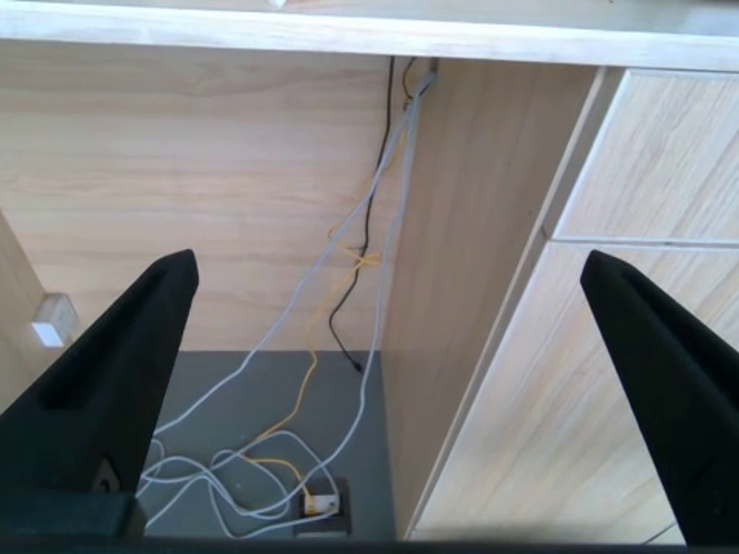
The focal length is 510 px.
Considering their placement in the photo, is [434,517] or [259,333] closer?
[434,517]

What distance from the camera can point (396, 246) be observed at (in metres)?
1.004

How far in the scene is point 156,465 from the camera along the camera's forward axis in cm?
103.7

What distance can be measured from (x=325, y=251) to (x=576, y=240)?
2.169ft

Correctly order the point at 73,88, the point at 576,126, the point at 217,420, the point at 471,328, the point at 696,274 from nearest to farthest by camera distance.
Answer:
the point at 576,126, the point at 696,274, the point at 471,328, the point at 73,88, the point at 217,420

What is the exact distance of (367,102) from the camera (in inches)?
31.45

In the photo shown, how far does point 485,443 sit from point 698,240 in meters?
0.327

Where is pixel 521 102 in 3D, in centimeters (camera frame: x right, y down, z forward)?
(12.5, -14.3, 42.7)

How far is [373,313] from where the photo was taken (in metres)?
1.150

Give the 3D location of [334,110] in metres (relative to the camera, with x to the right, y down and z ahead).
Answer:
(-0.056, -0.262, 0.809)

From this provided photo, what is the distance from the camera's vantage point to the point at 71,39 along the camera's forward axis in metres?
0.272

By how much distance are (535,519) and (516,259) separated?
1.871 feet

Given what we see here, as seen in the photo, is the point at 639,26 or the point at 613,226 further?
the point at 613,226

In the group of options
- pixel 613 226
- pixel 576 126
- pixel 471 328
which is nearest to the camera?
pixel 576 126

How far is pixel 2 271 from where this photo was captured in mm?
912

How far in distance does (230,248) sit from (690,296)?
78.0cm

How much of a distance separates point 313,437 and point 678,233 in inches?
33.99

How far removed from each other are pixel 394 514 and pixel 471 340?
1.983 feet

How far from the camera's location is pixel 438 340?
0.680 metres

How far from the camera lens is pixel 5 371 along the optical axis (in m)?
0.929

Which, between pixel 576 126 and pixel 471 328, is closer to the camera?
pixel 576 126

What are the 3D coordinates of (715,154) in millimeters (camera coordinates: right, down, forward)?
(232, -82, 350)

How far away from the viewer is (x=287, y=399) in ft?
3.727
